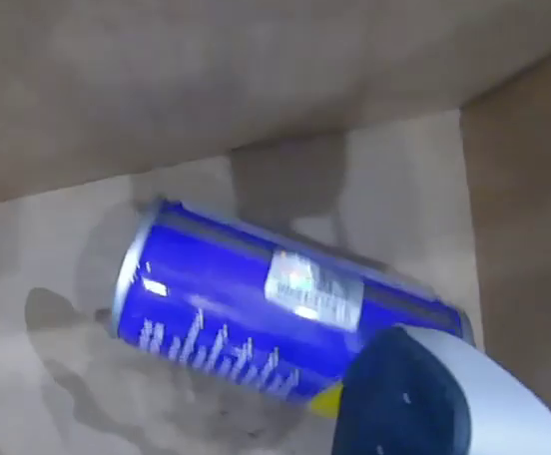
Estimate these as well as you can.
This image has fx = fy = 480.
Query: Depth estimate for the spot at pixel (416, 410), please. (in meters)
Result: 0.091m
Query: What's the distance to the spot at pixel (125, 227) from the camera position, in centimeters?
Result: 17.9cm
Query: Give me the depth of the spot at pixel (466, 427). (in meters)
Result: 0.081m
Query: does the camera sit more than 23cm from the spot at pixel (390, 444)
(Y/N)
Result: N
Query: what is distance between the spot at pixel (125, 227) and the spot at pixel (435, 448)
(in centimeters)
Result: 13.3cm
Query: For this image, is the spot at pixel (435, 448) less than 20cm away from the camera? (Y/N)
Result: Y
